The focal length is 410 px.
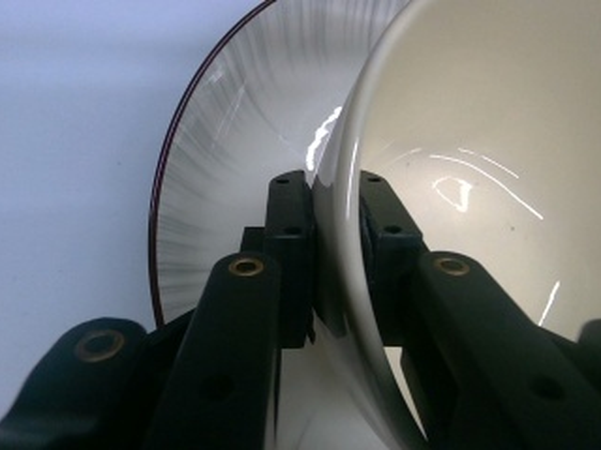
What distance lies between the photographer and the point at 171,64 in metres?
0.13

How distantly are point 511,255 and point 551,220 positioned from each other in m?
0.02

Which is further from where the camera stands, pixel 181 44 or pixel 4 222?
pixel 181 44

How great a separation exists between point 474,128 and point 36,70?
0.461ft

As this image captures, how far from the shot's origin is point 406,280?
0.261ft

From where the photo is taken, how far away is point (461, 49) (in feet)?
0.36

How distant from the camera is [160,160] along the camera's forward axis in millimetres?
93

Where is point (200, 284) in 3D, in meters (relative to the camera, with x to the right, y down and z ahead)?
(-0.026, 0.015, 0.103)

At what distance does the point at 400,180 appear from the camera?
0.14 m

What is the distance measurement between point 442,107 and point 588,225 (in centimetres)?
7.0

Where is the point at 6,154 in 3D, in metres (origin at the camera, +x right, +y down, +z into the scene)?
(-0.082, -0.020, 0.111)

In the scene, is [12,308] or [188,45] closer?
[12,308]

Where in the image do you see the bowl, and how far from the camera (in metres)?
(519, 188), 0.148 metres

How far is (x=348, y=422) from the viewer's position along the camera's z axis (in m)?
0.11

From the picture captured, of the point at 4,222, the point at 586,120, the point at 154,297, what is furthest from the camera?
the point at 586,120

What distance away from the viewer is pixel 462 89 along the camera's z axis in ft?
0.41

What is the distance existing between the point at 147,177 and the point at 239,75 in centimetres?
4.1

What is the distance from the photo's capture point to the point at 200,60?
0.451ft
